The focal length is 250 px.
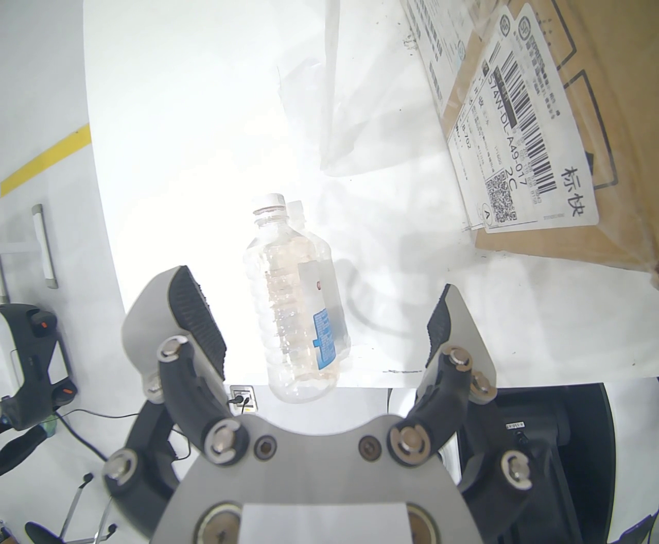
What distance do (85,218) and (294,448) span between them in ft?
5.252

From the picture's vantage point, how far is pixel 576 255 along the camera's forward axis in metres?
0.079

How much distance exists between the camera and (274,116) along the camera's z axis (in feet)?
0.714

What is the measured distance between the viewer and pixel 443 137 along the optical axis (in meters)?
0.184

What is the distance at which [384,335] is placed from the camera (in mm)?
223

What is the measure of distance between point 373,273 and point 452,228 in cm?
7.3

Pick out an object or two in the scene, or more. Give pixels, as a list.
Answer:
- clear plastic bottle (295,308)

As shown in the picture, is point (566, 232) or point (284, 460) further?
point (566, 232)

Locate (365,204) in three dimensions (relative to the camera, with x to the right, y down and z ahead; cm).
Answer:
(3.8, -6.0, 21.1)

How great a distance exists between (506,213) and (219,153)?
24.2cm

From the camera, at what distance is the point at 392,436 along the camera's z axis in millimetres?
58

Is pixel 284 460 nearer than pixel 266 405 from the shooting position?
Yes

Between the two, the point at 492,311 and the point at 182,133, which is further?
the point at 182,133

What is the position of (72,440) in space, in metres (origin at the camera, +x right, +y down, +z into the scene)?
(-1.597, 1.063, 1.426)

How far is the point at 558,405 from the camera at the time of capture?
0.515 m

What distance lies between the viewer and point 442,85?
14.6cm

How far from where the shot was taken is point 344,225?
0.218 meters

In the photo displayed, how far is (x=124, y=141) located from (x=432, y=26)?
0.317 meters
